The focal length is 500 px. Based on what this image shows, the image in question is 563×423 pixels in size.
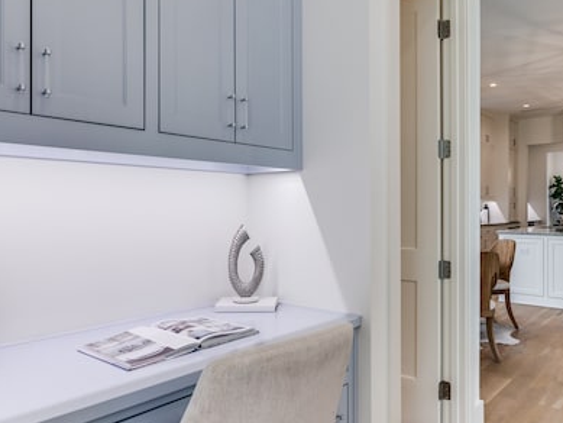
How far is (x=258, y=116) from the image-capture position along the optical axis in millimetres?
1779

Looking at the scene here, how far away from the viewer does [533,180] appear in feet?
33.3

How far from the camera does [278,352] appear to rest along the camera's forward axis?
1.04 metres

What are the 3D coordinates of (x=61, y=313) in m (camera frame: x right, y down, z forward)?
(-0.67, 0.31, 1.64)

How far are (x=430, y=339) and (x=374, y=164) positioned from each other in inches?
51.0

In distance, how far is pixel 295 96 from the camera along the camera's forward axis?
1.93 metres

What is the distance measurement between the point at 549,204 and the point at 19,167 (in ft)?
34.2

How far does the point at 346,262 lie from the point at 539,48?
5.08m

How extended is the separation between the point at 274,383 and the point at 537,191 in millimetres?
10638

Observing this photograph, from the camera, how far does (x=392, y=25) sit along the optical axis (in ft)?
5.96

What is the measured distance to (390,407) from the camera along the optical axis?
6.14 feet

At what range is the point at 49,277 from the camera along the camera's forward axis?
162cm

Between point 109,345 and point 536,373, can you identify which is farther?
point 536,373

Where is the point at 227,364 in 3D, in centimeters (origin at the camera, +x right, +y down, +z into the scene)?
(-10, 29, 98)

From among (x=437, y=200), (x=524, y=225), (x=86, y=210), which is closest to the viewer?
(x=86, y=210)

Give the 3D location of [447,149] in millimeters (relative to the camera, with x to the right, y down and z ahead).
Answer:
(882, -325, 2530)

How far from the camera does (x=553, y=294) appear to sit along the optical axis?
5.41m

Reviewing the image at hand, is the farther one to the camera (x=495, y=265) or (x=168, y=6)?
(x=495, y=265)

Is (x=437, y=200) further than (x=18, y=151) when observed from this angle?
Yes

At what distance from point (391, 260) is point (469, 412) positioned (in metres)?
1.25

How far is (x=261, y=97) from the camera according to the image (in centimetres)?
179

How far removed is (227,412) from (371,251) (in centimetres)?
89

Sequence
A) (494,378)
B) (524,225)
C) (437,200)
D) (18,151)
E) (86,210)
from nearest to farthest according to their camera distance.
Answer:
(18,151) < (86,210) < (437,200) < (494,378) < (524,225)
